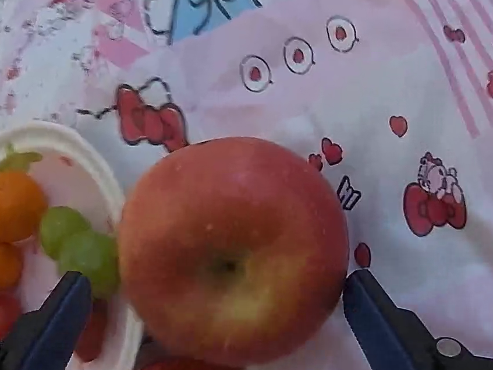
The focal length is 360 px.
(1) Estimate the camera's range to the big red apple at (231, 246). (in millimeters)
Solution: 100
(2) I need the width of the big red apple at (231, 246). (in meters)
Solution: 0.072
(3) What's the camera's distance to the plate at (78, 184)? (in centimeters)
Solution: 19.1
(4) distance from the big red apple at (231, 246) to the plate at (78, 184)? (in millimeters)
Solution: 123
